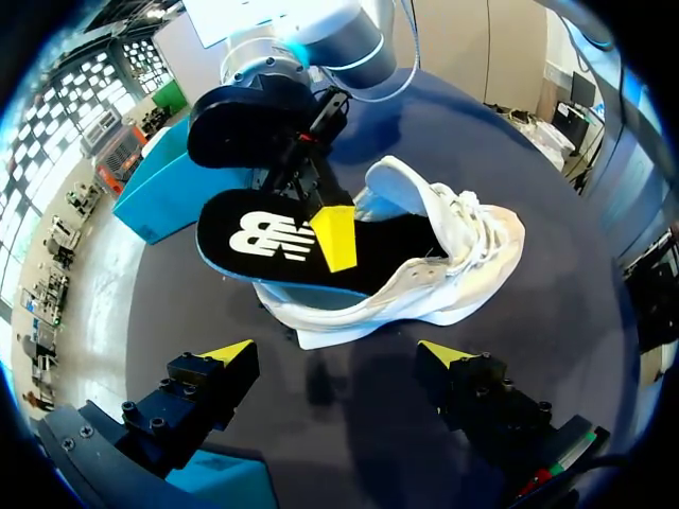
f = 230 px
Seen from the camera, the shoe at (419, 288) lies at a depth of 15.1 centimeters.
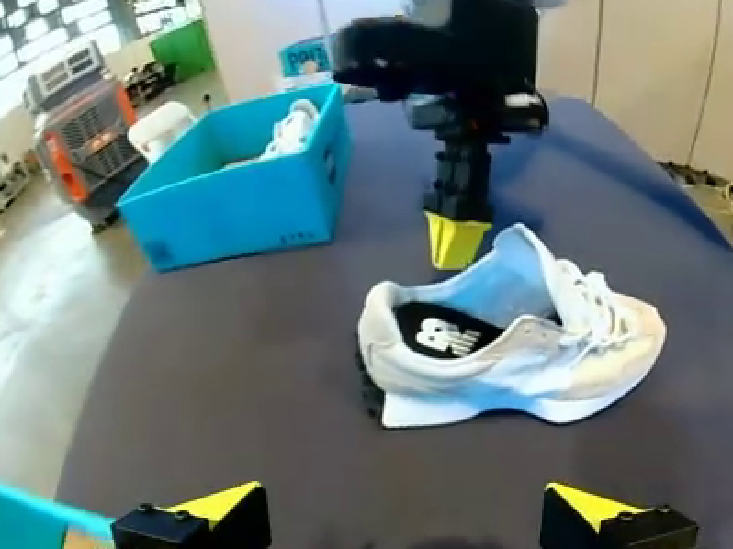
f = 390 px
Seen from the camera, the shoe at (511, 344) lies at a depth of 24.9 centimeters.
